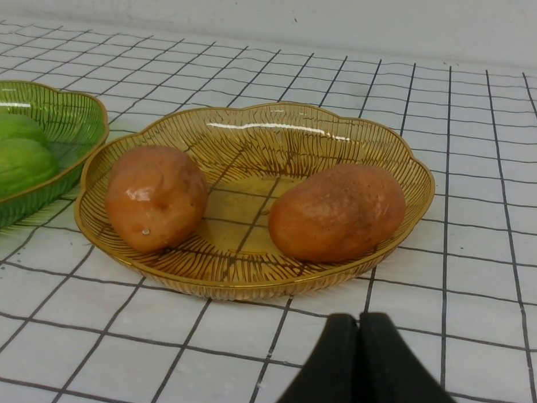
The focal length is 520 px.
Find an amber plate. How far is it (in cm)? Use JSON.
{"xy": [259, 145], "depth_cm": 47.2}
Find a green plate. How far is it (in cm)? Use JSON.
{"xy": [70, 114], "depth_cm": 48.3}
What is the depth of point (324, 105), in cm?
59.8
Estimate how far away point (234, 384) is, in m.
0.28
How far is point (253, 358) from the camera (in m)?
0.29
